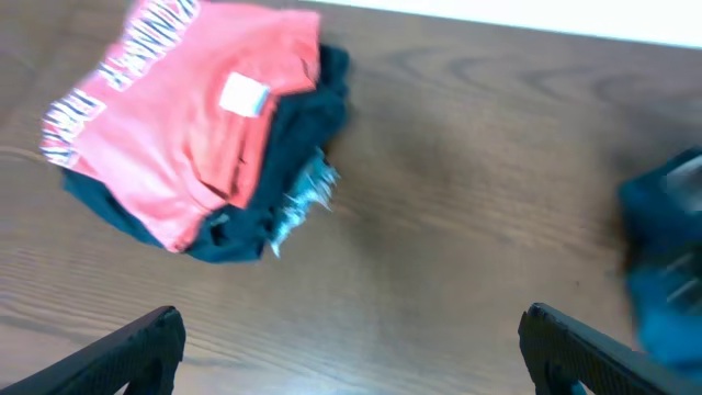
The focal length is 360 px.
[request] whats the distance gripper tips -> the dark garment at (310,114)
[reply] 302 millimetres.
